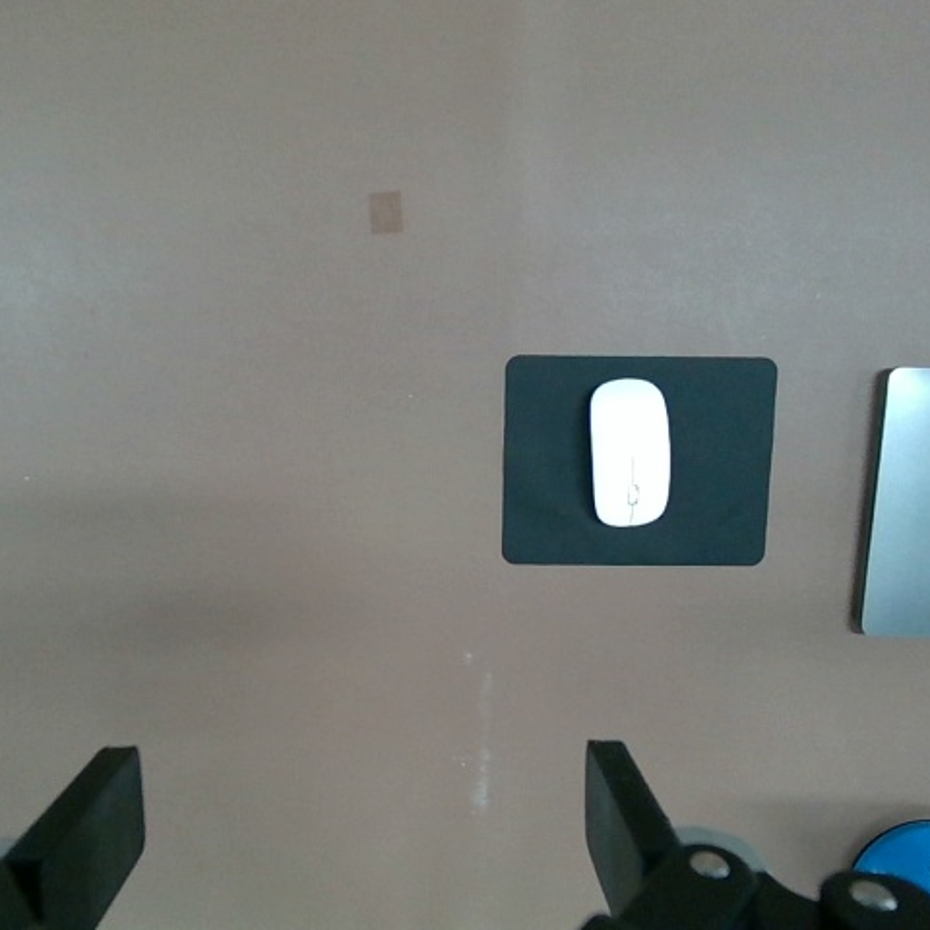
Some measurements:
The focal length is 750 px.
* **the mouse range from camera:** 56 centimeters
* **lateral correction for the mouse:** right
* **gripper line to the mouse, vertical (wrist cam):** up 6 centimeters
